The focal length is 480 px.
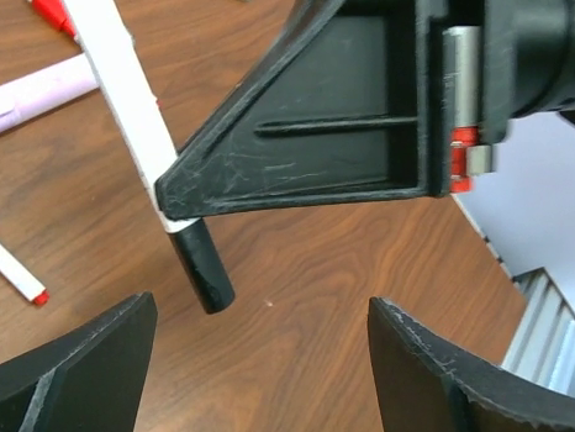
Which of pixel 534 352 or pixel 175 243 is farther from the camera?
pixel 534 352

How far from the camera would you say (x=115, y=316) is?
123mm

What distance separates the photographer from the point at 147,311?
14.2 centimetres

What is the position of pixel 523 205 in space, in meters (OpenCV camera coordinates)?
(0.272, -0.012, 0.552)

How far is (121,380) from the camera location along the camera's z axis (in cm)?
11.7

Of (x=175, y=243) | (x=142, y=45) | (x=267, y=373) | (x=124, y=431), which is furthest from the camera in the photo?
(x=142, y=45)

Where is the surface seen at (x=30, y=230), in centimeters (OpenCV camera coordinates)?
(-14.6, 0.8, 27.1)

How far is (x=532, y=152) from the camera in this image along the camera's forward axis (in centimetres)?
51.7

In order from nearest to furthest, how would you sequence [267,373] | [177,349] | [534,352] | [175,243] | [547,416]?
[547,416], [175,243], [177,349], [267,373], [534,352]

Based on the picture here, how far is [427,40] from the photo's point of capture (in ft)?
0.46

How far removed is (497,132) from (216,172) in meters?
0.08

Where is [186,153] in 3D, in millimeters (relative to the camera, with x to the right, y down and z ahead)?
(-29, -18, 138)

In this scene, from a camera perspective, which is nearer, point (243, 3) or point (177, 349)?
point (177, 349)

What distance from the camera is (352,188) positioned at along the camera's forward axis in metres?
0.15

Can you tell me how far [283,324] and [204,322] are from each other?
0.202 ft

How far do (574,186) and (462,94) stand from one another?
447 millimetres

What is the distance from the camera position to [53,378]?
0.279ft

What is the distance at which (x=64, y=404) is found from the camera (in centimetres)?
8.7

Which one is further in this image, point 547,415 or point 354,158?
point 354,158

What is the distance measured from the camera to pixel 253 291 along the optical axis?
1.116 ft

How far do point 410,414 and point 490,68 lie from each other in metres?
0.10

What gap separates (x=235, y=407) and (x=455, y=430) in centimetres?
25.0

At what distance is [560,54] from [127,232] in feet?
0.81
